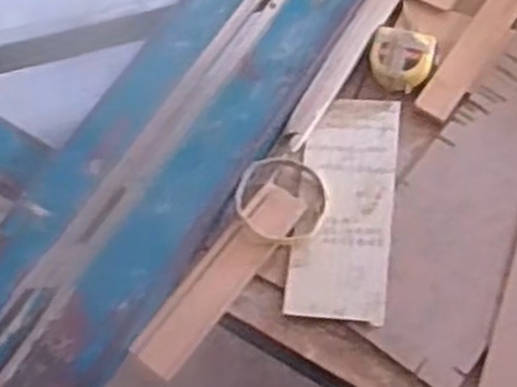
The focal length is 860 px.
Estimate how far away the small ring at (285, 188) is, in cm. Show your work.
Edges: (232, 198), (328, 198)
Physical size ≈ 8.2 cm
Size in the image = 328 − 232 = 96 px
Distance = focal length × physical size ÷ size in the image = 860 × 8.2 ÷ 96 = 73.5 cm
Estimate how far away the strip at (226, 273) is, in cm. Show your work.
Edges: (310, 182), (149, 374)
Physical size ≈ 20.5 cm
Size in the image = √((310 − 149)² + (374 − 182)²) = 251 px
Distance = focal length × physical size ÷ size in the image = 860 × 20.5 ÷ 251 = 70.2 cm
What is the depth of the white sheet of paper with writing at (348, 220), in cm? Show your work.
Edges: (361, 100), (331, 321)
Physical size ≈ 18.9 cm
Size in the image = √((361 − 331)² + (321 − 100)²) = 223 px
Distance = focal length × physical size ÷ size in the image = 860 × 18.9 ÷ 223 = 72.9 cm
